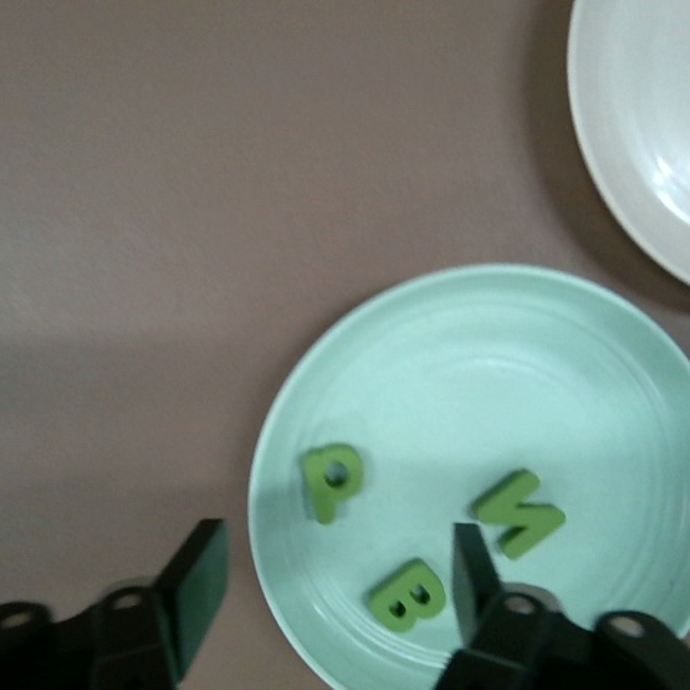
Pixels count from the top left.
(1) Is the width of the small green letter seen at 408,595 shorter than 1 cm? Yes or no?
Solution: no
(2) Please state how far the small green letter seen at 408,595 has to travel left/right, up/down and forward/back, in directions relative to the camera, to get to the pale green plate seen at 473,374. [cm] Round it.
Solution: 3 cm to the right / 9 cm up / 0 cm back
